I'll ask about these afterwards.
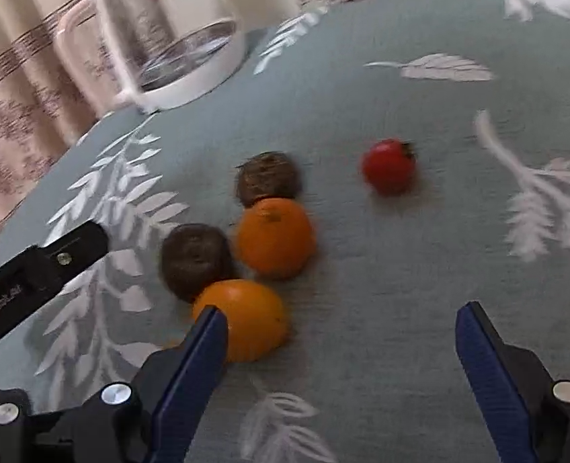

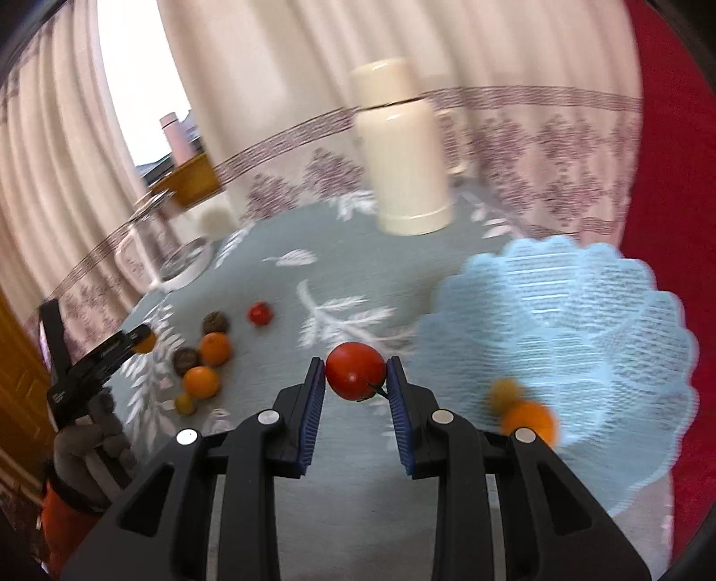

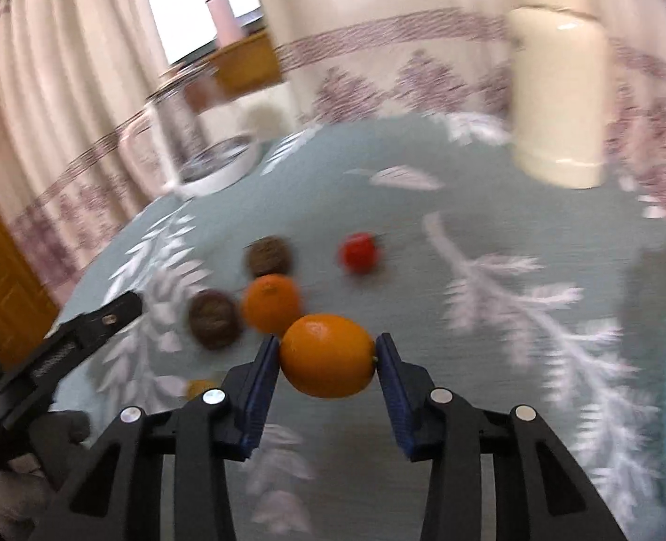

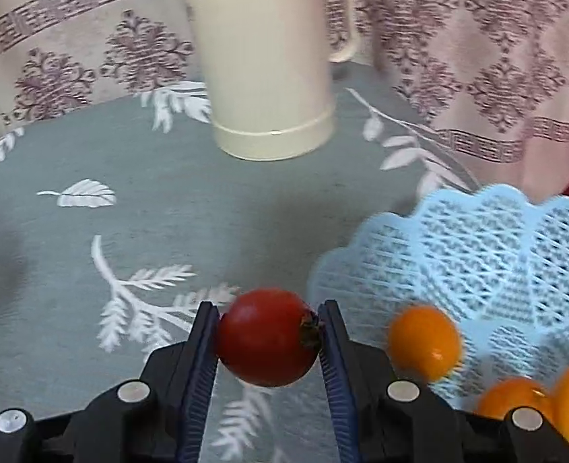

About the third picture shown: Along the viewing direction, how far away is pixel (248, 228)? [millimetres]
290 mm

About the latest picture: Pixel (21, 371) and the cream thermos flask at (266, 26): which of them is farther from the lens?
the cream thermos flask at (266, 26)

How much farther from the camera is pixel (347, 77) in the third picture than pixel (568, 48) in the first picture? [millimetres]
194 mm

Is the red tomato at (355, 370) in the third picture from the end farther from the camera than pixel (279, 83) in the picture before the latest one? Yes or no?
no

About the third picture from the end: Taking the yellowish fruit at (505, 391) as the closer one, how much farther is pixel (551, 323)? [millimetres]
42 mm

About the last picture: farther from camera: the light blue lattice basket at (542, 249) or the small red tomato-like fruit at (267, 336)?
the light blue lattice basket

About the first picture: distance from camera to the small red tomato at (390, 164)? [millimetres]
204 mm

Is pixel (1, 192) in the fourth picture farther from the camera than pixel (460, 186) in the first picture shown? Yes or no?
yes

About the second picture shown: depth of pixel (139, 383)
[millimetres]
305 mm

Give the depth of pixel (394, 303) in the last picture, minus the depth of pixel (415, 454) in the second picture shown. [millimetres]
162 mm

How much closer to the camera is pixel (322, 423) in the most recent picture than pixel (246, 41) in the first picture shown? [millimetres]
260 mm

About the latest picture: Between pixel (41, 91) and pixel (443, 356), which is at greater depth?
pixel (41, 91)

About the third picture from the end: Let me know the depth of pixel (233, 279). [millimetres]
431 mm

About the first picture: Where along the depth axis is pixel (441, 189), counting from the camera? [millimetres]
202 mm

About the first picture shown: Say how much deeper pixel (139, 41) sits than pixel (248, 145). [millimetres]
94 mm

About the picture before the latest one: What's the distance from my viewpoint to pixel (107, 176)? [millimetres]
619 mm

